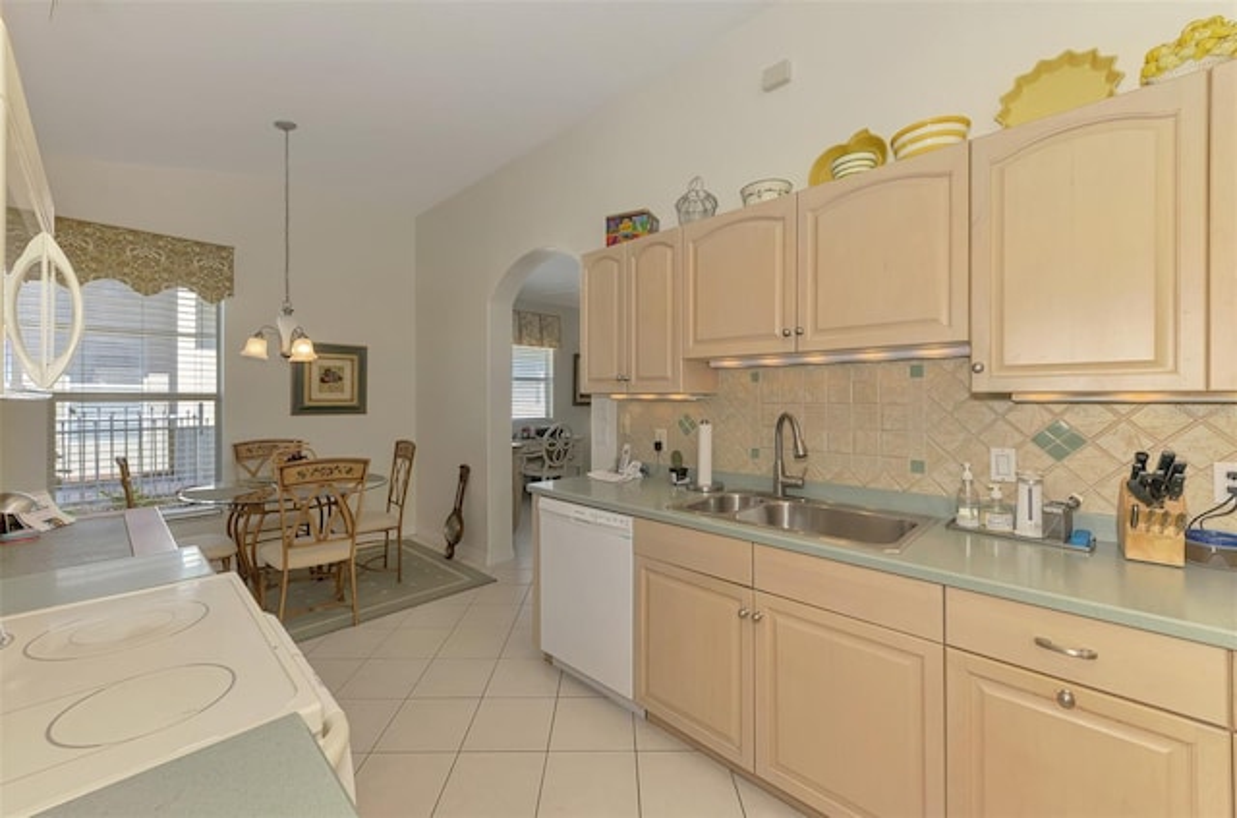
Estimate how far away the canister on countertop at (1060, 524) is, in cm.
153.7
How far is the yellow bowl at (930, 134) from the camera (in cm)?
162.7
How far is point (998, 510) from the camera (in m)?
1.64
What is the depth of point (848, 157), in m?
2.03
